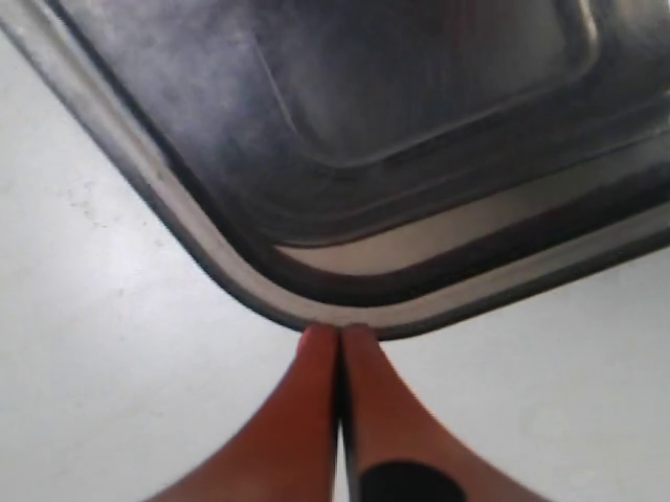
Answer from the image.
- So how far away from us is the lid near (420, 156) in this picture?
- Approximately 17.8cm.
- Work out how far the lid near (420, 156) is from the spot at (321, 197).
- Around 3.8cm.
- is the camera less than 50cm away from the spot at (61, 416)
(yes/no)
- yes
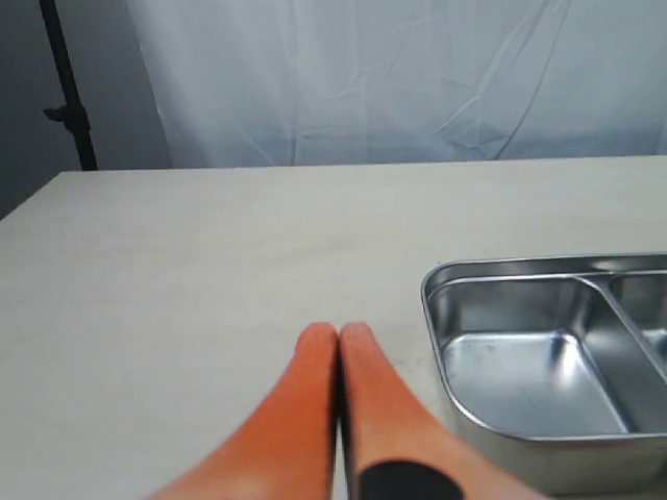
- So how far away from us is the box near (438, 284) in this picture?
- Approximately 37.1cm.
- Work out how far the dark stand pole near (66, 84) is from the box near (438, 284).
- Around 58.1cm.
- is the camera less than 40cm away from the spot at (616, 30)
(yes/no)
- no
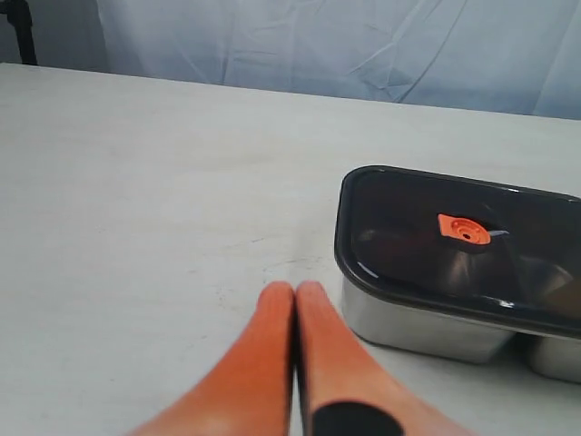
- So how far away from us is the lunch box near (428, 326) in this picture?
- Approximately 27.8cm.
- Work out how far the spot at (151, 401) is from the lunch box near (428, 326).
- Around 17.3cm.
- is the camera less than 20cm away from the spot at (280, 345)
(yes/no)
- yes
